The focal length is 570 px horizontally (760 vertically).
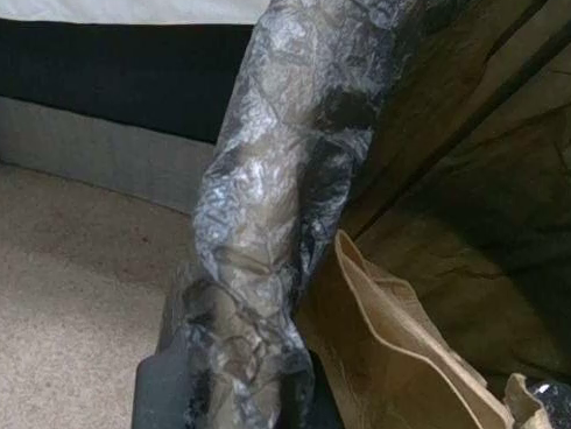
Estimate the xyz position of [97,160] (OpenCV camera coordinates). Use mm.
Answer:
(-285, -63, 835)

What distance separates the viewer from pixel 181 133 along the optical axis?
616mm

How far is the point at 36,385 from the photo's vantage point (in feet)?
2.085

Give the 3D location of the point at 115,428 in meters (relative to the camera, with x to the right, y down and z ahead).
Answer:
(-0.194, 0.184, 0.618)

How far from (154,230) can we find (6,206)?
0.772ft

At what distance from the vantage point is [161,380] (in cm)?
11.4

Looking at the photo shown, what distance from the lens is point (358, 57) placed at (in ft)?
0.442

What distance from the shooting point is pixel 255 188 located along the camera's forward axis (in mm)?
112

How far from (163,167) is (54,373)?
10.96 inches

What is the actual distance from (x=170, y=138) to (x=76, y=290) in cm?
20.5

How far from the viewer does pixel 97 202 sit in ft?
2.773

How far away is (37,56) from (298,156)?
1.873 ft

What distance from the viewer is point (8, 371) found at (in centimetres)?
64.1

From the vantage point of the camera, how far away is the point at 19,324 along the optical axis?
68.6 centimetres

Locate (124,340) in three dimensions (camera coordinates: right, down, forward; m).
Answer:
(-0.205, 0.120, 0.694)

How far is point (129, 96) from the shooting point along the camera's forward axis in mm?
605

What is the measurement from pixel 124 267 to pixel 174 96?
0.255 meters

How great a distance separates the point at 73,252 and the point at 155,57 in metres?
0.309
